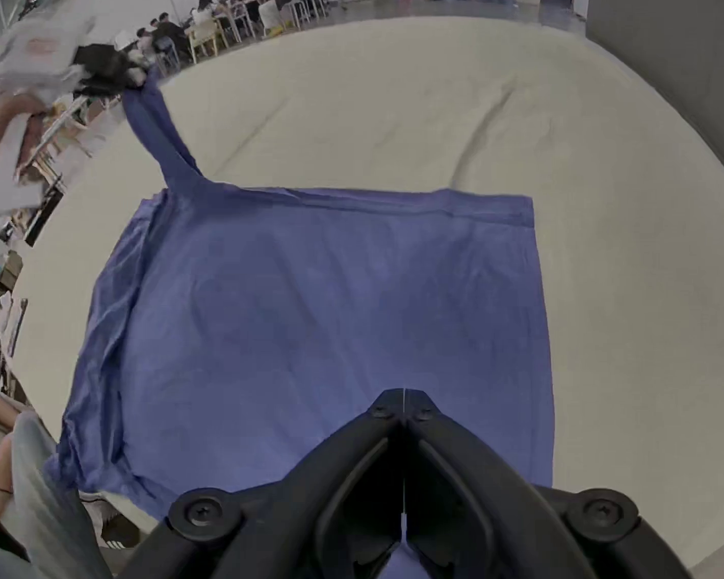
Distance of the shirt at (315, 317) from the lens in centimeters? Answer in JSON.
Answer:
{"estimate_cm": 24.8}
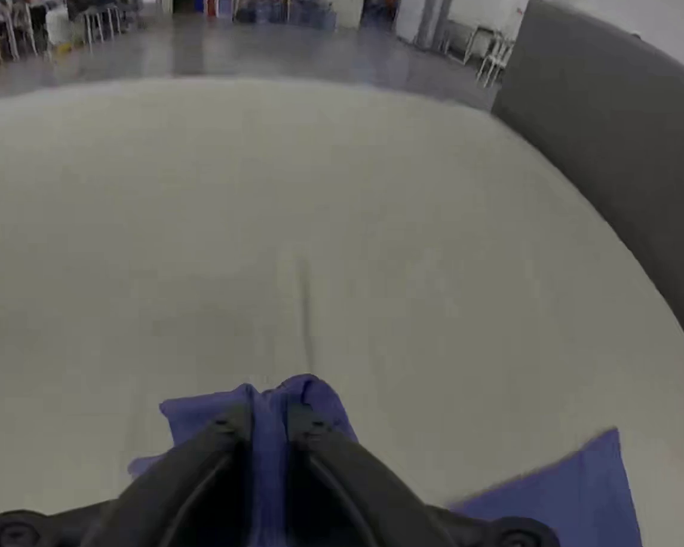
Distance of the surface at (413, 312) from the lens in centimeters? Answer in JSON.
Answer:
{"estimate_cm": 41.4}
